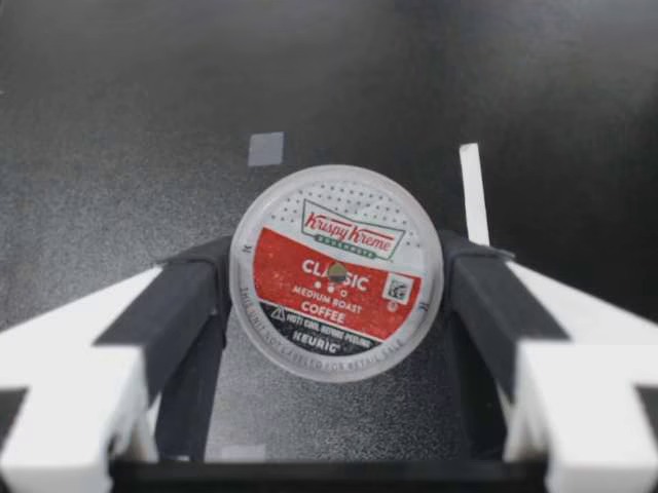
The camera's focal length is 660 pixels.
Quick one: pixel <432, 417> nearer the lens than pixel <149, 227>? Yes or no? Yes
Depth of pixel <302, 146> from the viewer? 345 millimeters
closer one? pixel <330, 26> / pixel <433, 143> Pixel <433, 143>
What's the depth of pixel <118, 267> in this frame? 329 millimeters
Find the depth of pixel <491, 147>. 325 millimeters
